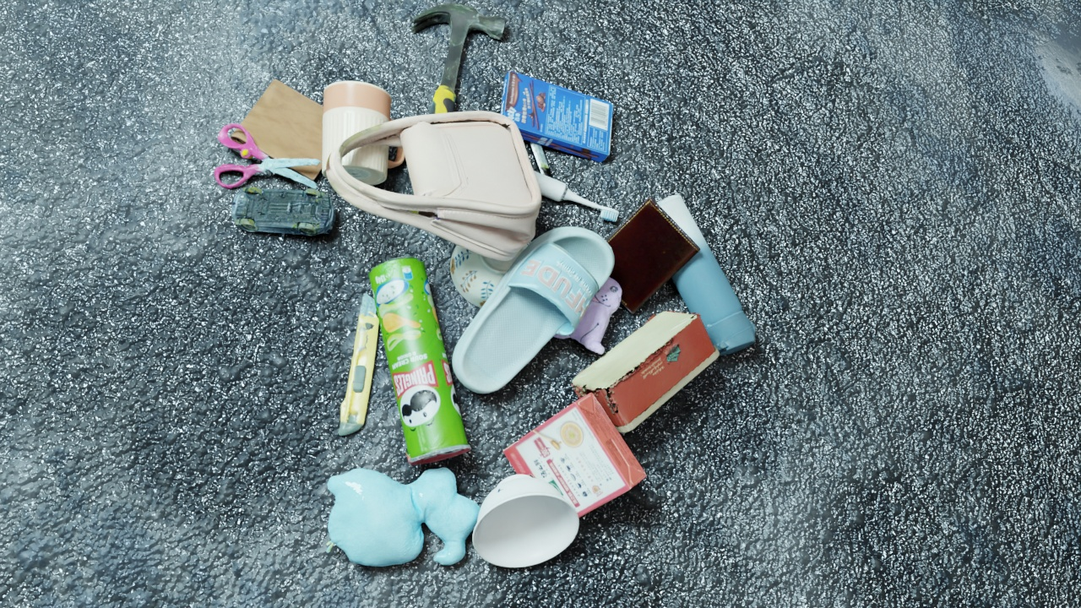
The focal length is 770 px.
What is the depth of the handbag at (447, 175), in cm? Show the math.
Opposite edges: (327, 153), (535, 235)
Actual span across the view ≈ 25.8 cm
Span in pixels = sqrt((535 - 327)^2 + (235 - 153)^2) = 224 px
Depth = focal length * actual span / span in pixels = 770 * 25.8 / 224 = 88.7 cm
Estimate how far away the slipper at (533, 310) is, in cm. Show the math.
Opposite edges: (590, 230), (474, 392)
Actual span across the view ≈ 23.4 cm
Span in pixels = sqrt((590 - 474)^2 + (392 - 230)^2) = 199 px
Depth = focal length * actual span / span in pixels = 770 * 23.4 / 199 = 90.5 cm
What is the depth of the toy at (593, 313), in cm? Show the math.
Opposite edges: (610, 277), (582, 345)
Actual span across the view ≈ 9.3 cm
Span in pixels = sqrt((610 - 582)^2 + (345 - 277)^2) = 74 px
Depth = focal length * actual span / span in pixels = 770 * 9.3 / 74 = 96.8 cm
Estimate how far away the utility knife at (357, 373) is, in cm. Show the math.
Opposite edges: (372, 297), (349, 434)
Actual span across the view ≈ 16.5 cm
Span in pixels = sqrt((372 - 349)^2 + (434 - 297)^2) = 139 px
Depth = focal length * actual span / span in pixels = 770 * 16.5 / 139 = 91.4 cm
